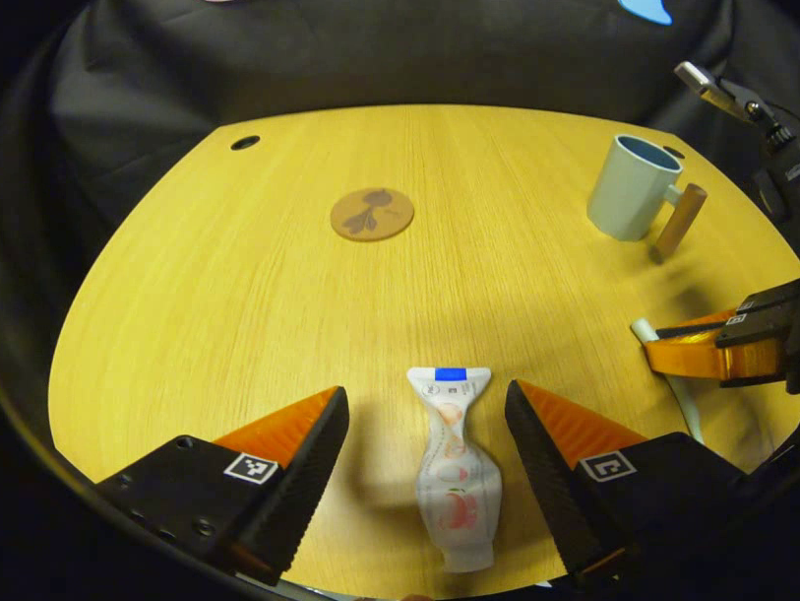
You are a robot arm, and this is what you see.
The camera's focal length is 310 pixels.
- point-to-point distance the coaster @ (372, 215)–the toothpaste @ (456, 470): 23.6cm
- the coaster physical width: 7.7cm
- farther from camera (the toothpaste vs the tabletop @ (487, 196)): the tabletop
